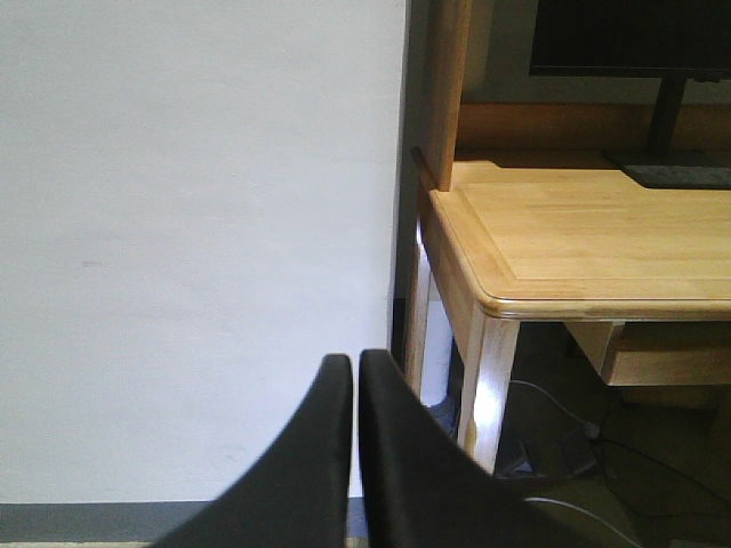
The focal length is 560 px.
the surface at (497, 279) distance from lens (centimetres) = 58.7
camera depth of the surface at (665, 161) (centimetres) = 92.9
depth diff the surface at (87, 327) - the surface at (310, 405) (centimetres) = 78.8
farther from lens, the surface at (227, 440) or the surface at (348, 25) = surface at (227, 440)
